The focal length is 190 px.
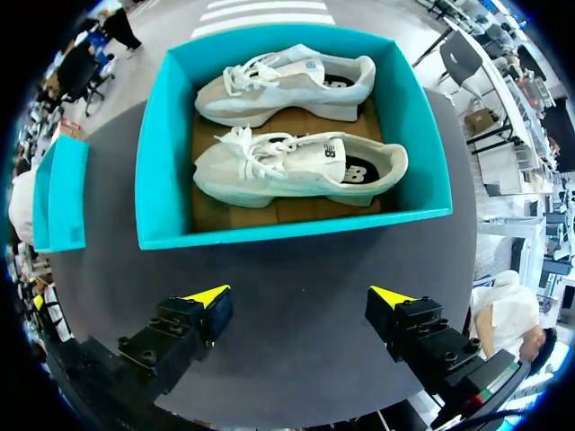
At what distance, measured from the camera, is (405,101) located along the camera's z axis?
0.217 meters

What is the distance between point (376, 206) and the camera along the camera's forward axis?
0.312 meters

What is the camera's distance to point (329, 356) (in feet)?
1.038

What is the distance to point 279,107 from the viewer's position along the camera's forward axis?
0.248 m

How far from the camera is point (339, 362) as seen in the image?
319mm

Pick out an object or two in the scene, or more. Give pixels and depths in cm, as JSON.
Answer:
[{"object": "box wall", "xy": [296, 229], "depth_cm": 16.5}]

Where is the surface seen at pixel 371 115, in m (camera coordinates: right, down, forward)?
(0.138, -0.204, 0.307)

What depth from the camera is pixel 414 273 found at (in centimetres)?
32.9

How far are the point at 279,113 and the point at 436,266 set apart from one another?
0.447m

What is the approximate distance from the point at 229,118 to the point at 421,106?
0.945 feet

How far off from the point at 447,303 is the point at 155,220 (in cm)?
62.0

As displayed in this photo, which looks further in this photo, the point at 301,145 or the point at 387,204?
the point at 387,204

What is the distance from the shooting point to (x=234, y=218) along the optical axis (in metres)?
0.290

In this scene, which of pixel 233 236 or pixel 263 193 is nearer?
pixel 233 236

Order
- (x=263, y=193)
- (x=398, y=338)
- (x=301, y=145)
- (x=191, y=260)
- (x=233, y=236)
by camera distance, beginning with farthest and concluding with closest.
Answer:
(x=191, y=260) → (x=263, y=193) → (x=301, y=145) → (x=233, y=236) → (x=398, y=338)

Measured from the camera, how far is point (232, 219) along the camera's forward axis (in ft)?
0.949

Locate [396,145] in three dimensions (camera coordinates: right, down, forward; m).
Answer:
(0.115, -0.089, 0.192)

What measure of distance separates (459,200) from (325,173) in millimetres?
388
